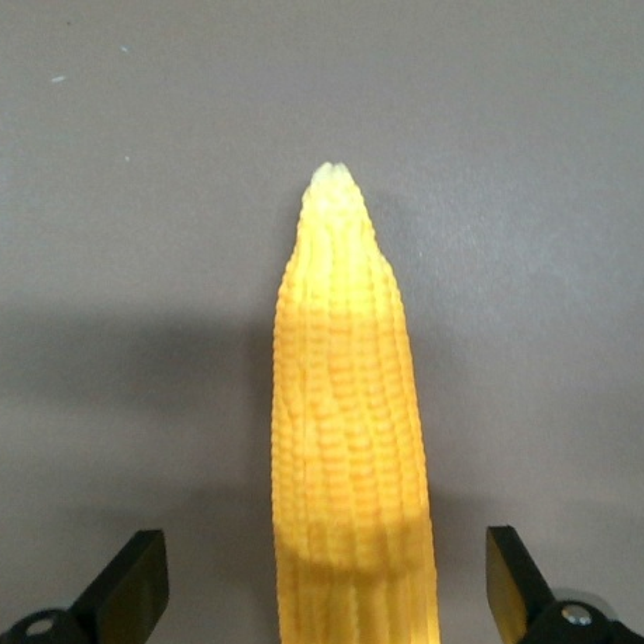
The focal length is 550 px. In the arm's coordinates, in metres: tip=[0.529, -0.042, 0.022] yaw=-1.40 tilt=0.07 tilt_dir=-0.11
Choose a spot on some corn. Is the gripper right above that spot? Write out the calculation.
Corn: pixel (352, 526)
Where the gripper would land: (328, 536)
Gap right in the image: about 0.008 m
Gap up in the image: about 0.010 m
Image right, in the arm's axes = (cos(yaw), sin(yaw)) = (cos(-1.40), sin(-1.40)) = (0.170, -0.985)
Image up, in the arm's axes = (-sin(yaw), cos(yaw)) = (0.985, 0.170)
Move = gap right * image right + gap up * image up = 0.008 * (0.170, -0.985) + 0.010 * (0.985, 0.170) = (0.011, -0.006) m
Target = tip + move = (0.529, -0.042) + (0.011, -0.006) = (0.540, -0.048) m
Length of the move = sqrt(0.011^2 + (-0.006)^2) = 0.013 m
Lined up (within 0.02 m)? 0.013 < 0.02, so yes
